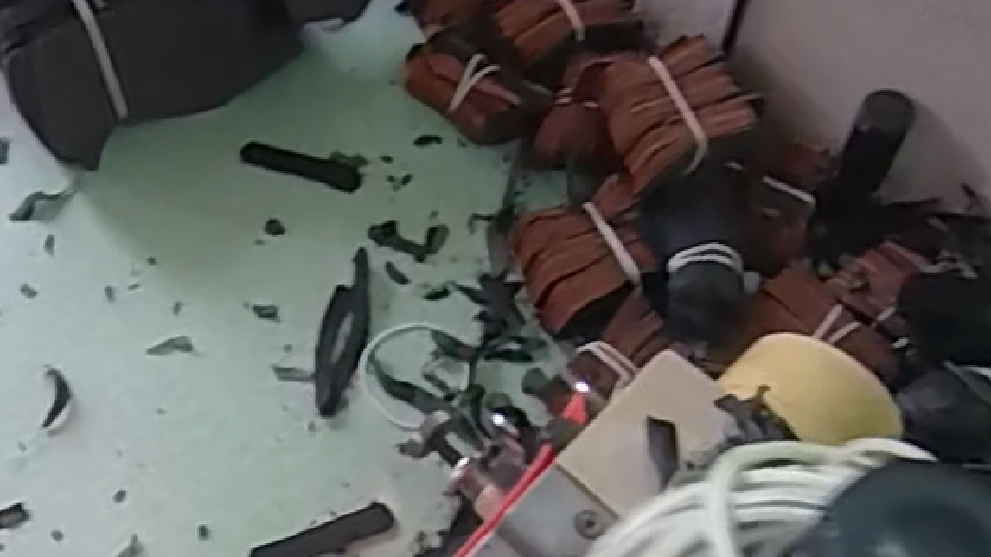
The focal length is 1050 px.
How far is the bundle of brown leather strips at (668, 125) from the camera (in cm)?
51.6
